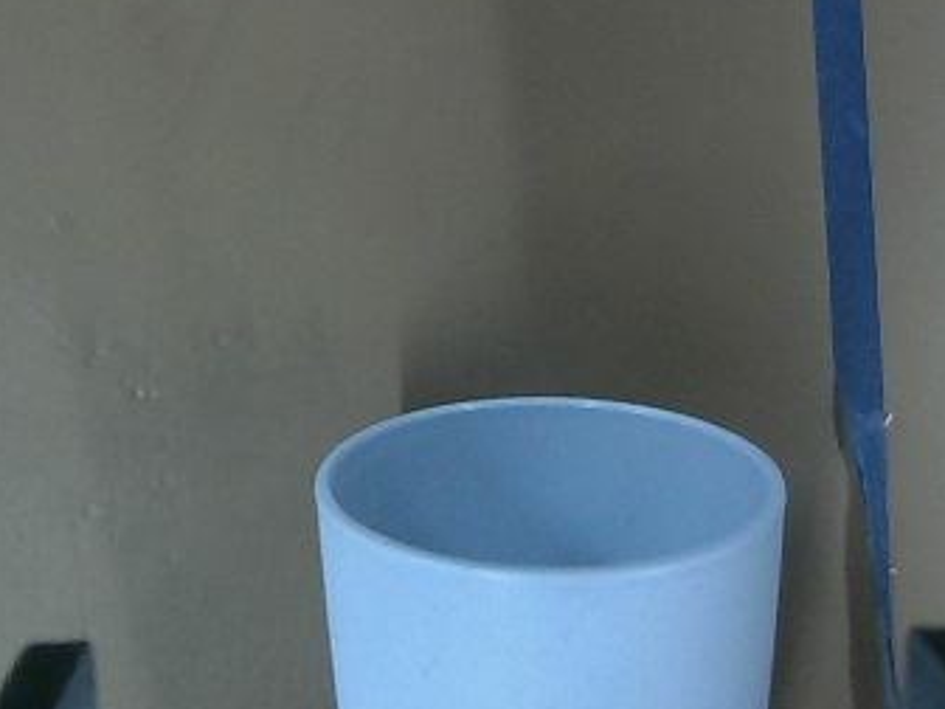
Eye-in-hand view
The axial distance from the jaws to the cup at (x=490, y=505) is 9.6 centimeters.
